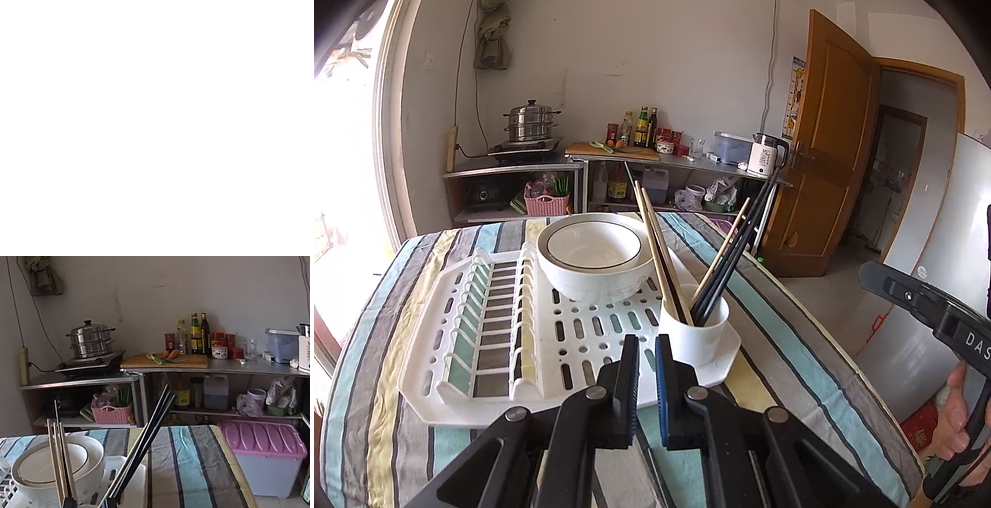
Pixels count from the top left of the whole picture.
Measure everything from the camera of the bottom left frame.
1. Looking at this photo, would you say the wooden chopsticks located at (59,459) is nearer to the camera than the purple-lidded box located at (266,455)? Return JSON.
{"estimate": true}
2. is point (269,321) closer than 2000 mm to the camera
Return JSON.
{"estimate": true}
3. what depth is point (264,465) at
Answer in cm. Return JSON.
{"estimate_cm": 117.8}
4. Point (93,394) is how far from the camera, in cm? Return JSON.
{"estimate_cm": 151.8}
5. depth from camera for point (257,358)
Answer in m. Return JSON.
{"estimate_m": 1.405}
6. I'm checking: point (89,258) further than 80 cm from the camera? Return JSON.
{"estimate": true}
